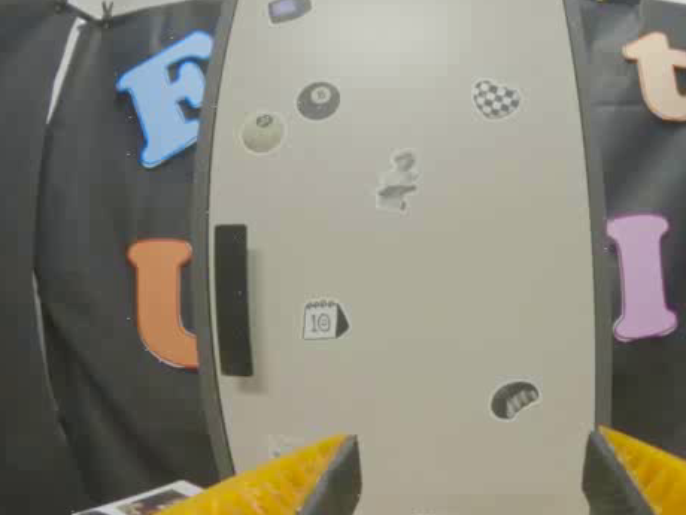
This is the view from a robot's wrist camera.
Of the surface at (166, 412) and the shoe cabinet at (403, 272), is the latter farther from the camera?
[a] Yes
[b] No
b

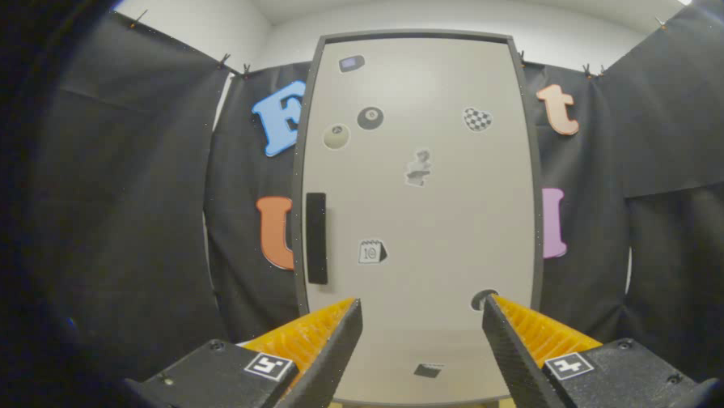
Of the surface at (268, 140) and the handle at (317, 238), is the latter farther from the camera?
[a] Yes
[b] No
b

